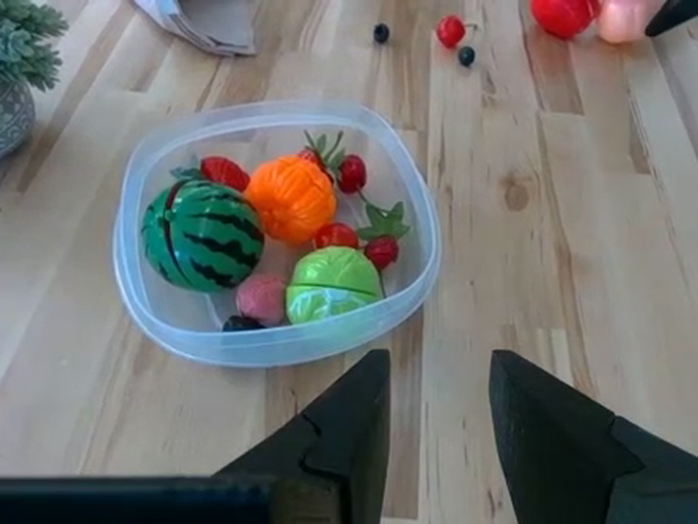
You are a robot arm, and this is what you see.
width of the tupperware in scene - 0.20 metres.
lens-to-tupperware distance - 0.30 metres.
